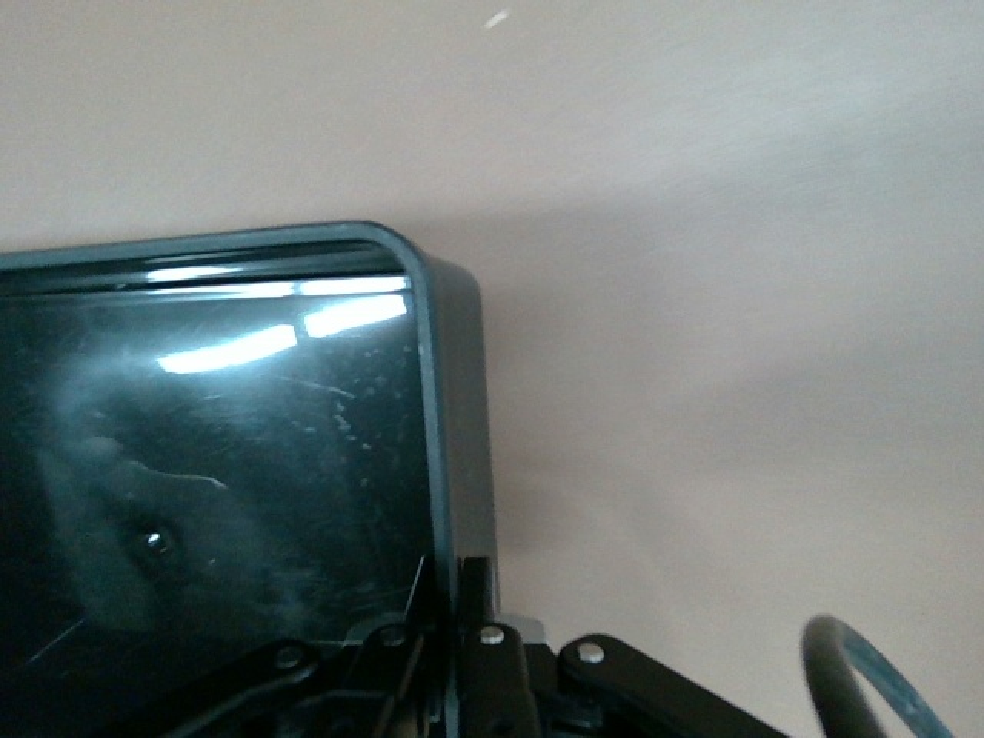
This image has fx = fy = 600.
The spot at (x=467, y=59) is 0.0 cm above the table.
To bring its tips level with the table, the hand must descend 9.6 cm.
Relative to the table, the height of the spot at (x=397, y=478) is 4.3 cm.
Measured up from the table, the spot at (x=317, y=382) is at 4.4 cm.
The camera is 24.1 cm above the table.
